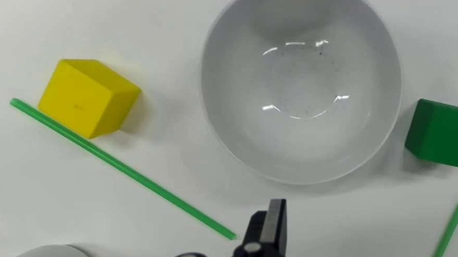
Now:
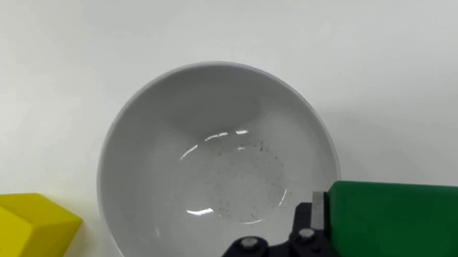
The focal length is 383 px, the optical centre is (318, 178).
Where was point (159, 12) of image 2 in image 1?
out of view
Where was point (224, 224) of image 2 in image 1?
[282, 117]
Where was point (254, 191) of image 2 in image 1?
[308, 90]
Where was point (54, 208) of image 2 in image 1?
[120, 76]
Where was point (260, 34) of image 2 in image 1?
out of view
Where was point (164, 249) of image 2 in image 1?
[233, 132]
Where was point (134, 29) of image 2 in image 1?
out of view
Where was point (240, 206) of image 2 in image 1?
[294, 102]
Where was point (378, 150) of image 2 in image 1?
[422, 69]
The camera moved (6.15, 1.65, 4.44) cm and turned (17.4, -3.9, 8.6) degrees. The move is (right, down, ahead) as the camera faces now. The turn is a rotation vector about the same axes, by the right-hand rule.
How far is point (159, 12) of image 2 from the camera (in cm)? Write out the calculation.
In image 1: out of view, so can't triangulate
Depth: about 32.2 cm
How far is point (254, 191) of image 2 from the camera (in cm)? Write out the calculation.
In image 1: (308, 90)
Lens distortion: small
With the camera's turn undone = (308, 90) rotated by (-17.4, 3.9, -8.6) degrees = (330, 208)
Shift in x = 330 - 254 = 76 px
Pixels from centre = 330 - 318 = 12 px
Depth = (focal length * move right - pixels from centre * move ahead) / shift = (383 * 6.15 - 12 * 4.44) / 76 = (2355.45 - 53.28) / 76 = 2302.17 / 76 = 30.3 cm
